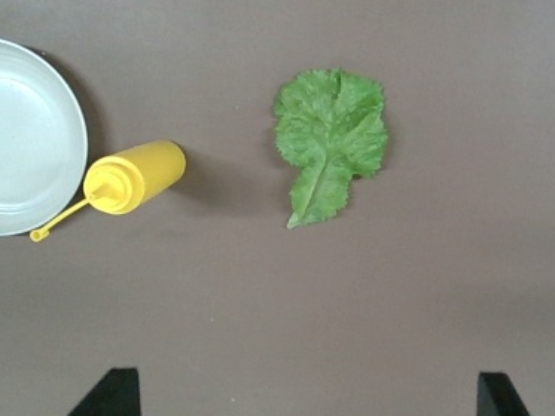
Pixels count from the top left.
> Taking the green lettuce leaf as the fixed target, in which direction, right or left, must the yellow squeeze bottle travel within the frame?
right
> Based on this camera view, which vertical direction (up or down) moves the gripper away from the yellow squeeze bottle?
down
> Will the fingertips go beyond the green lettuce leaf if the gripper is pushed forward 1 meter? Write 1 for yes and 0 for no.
1
